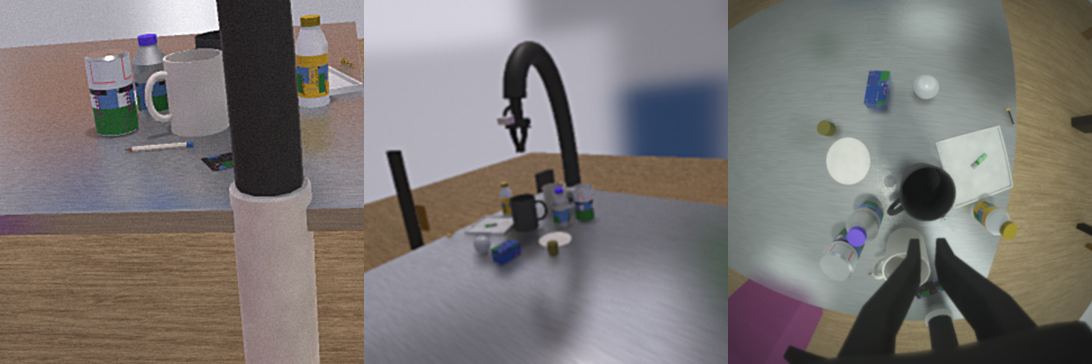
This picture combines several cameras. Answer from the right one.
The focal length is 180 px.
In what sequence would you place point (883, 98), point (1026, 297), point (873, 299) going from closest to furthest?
point (873, 299), point (883, 98), point (1026, 297)

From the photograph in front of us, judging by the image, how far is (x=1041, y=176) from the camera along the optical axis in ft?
4.057

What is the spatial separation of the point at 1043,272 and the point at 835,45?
2.457 m

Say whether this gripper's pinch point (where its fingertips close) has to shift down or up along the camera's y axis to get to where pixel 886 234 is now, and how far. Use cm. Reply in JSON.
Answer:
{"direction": "down", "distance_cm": 7.6}

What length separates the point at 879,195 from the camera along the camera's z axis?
37.4 cm

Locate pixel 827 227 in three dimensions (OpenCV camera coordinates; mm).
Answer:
(-199, 108, 382)

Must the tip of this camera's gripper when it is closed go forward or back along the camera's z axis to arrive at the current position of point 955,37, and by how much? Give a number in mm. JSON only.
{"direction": "forward", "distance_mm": 215}

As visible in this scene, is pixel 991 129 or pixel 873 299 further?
pixel 991 129

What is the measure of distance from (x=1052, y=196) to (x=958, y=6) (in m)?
1.670

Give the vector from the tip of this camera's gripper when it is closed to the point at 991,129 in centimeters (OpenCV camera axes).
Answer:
(17.5, -16.4, 24.9)

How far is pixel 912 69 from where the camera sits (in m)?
0.335

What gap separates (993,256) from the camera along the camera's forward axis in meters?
0.408

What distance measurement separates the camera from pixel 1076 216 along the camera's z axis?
132.2 cm

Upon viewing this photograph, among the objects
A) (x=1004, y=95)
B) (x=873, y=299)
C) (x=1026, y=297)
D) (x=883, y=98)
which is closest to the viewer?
(x=873, y=299)

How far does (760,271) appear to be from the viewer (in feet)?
1.322

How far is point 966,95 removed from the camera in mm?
347

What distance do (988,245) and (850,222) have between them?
1.110 feet

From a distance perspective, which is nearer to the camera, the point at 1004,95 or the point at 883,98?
the point at 883,98

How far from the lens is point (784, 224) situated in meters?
0.379

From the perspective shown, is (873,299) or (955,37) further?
(955,37)

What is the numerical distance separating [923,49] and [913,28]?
0.074 meters

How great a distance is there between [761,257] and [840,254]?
1.350 feet

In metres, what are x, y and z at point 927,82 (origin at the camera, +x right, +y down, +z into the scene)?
(0.034, -0.187, 0.293)

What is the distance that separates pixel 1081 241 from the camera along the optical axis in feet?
4.547

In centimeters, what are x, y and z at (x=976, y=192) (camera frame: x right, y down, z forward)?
(15.0, 2.2, 37.6)

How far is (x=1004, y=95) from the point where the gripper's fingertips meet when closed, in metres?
0.414

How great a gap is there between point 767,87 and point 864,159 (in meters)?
0.368
